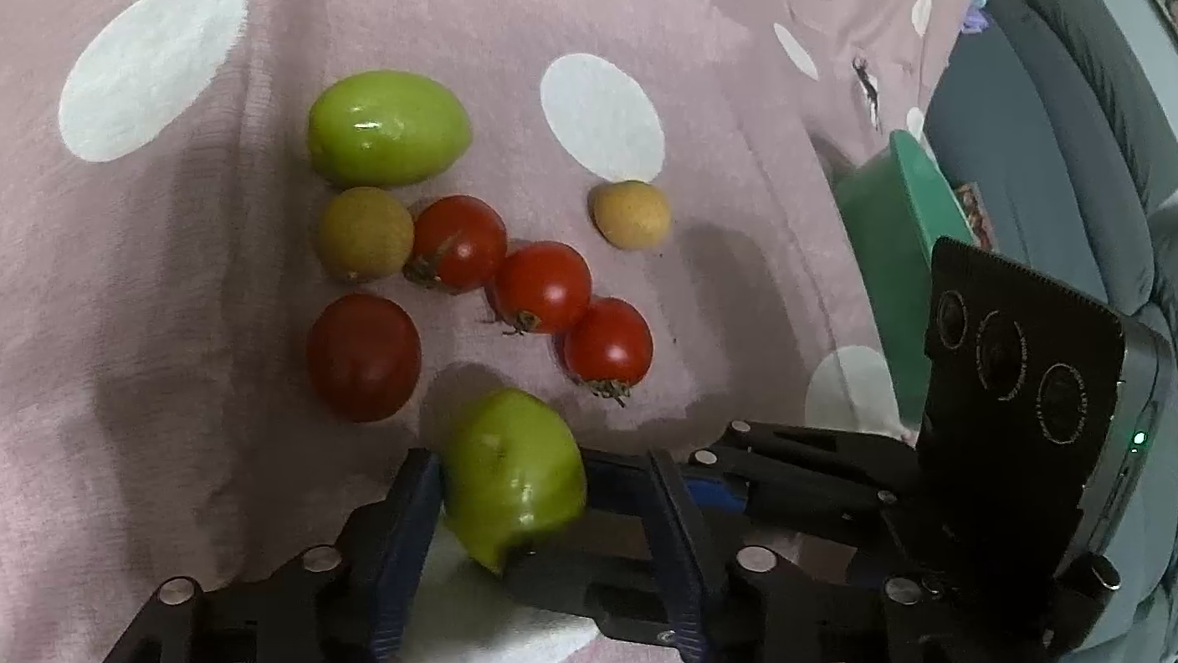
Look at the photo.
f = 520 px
The physical width of the small tan fruit at (x=632, y=214) comes out to 2.9 cm.
Measured from the camera, the closer of the small tan fruit at (x=632, y=214) and the green fruit at (x=386, y=127) is the green fruit.
